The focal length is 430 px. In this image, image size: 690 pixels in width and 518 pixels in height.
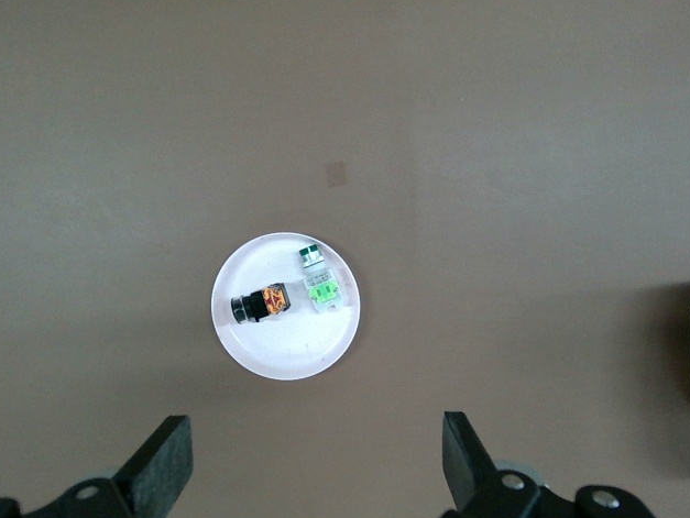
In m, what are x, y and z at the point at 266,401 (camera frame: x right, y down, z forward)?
(-0.102, 0.186, 0.553)

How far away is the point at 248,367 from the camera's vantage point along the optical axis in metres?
0.536

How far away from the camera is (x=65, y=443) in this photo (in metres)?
0.562

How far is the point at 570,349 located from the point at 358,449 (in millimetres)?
302

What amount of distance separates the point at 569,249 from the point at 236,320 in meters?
0.426

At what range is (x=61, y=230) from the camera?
1.795 feet

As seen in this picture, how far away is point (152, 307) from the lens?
55.0 centimetres

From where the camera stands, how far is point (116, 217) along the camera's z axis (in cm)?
54.5

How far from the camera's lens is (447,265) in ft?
1.764

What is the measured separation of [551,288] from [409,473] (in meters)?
0.301

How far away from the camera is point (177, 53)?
20.95 inches

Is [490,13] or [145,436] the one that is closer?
[490,13]

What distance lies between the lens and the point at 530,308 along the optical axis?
0.538 meters

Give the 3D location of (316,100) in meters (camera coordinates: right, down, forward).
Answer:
(-0.036, -0.197, 0.531)

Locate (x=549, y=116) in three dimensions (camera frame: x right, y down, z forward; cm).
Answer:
(25.3, -17.7, 52.5)

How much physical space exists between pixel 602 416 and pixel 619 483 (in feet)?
0.304

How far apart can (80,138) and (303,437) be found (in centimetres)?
47.9

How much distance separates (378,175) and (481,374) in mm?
286

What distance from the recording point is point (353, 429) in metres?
0.552
